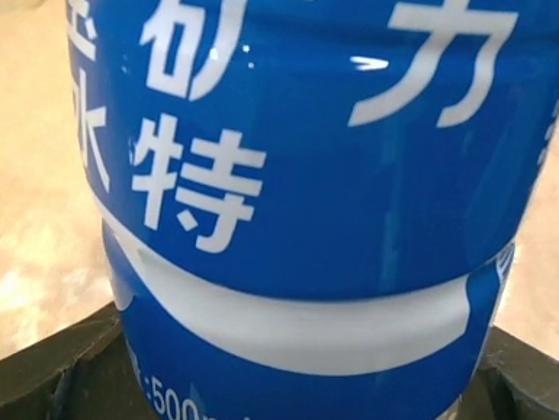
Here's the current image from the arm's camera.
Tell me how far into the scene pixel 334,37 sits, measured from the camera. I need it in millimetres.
45 mm
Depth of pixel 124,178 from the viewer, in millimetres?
60 mm
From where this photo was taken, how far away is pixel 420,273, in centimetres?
5.7 cm
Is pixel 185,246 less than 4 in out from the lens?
yes
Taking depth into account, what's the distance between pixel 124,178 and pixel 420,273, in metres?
0.032 m
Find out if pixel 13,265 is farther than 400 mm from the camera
no
